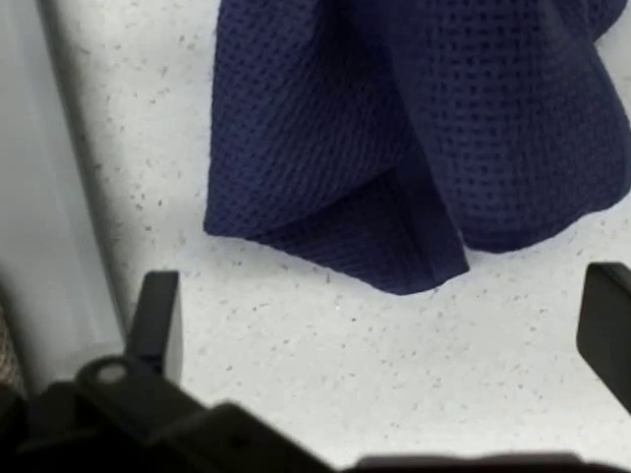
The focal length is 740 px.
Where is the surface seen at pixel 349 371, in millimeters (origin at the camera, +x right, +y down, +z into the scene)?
(15, 63, 352)

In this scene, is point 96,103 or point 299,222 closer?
point 96,103

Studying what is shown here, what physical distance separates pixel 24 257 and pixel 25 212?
0.066 feet

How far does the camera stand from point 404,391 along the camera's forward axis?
366 millimetres

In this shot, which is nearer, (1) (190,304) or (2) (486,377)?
(1) (190,304)

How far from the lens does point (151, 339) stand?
12.5cm

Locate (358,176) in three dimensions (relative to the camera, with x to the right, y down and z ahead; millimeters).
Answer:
(16, -22, 277)

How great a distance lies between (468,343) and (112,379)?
274 mm

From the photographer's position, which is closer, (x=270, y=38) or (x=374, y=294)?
(x=270, y=38)

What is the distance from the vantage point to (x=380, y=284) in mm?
315

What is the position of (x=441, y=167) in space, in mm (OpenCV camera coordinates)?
(37, -21, 228)

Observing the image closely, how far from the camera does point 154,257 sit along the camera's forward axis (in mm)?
299

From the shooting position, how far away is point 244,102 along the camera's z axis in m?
0.248

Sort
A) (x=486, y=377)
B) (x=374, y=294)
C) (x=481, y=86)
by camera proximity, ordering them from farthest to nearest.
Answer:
(x=486, y=377)
(x=374, y=294)
(x=481, y=86)

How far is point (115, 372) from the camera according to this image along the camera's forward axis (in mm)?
110

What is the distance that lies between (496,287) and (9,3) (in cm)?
23.8

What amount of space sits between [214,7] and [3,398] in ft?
0.615

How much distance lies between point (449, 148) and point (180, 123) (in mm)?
106

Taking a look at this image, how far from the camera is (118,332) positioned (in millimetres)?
291

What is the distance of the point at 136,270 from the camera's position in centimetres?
30.0

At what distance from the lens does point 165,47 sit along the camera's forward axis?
0.260m

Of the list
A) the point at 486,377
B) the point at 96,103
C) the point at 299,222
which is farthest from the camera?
the point at 486,377

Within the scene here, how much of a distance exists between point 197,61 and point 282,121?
0.141 feet
